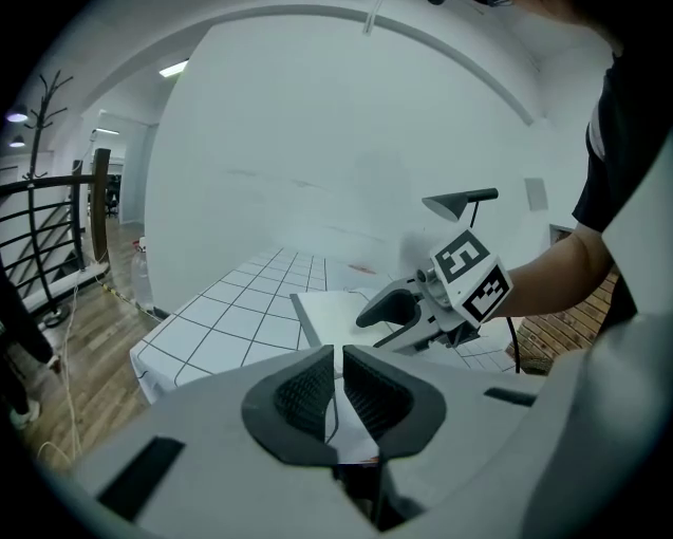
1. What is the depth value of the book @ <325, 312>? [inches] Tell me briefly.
The camera is separated from the book @ <325, 312> by 13.0 in.
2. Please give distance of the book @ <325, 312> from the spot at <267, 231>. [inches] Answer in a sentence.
In the real scene, the book @ <325, 312> and the spot at <267, 231> are separated by 20.2 in, point to point.
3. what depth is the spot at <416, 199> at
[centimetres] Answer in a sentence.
The spot at <416, 199> appears at a camera distance of 65.3 cm.
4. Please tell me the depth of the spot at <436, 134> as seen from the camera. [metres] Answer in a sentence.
The spot at <436, 134> has a depth from the camera of 0.547 m.
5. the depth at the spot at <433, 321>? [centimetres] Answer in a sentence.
Along the camera's viewing axis, the spot at <433, 321> is 16.4 cm out.
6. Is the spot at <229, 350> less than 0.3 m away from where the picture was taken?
Yes.
